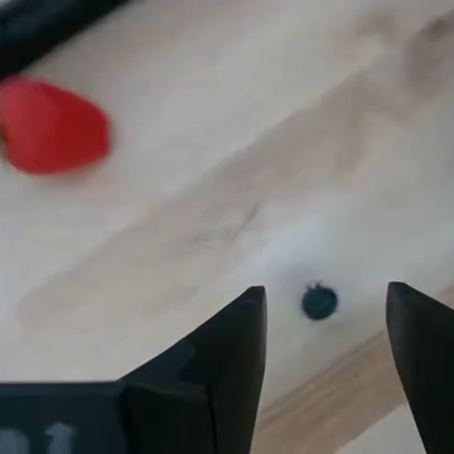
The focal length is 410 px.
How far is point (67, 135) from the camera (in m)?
0.17
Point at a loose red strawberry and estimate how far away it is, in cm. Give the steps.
Position in the image: (49, 126)
Edges: (51, 83), (51, 174)
Span in pixels = 174 − 83 = 91 px
Physical span ≈ 3.7 cm
Distance from the camera = focal length × physical span ÷ span in pixels = 410 × 3.7 ÷ 91 = 16.7 cm
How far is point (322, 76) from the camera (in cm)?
19.5
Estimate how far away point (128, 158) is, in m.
0.19
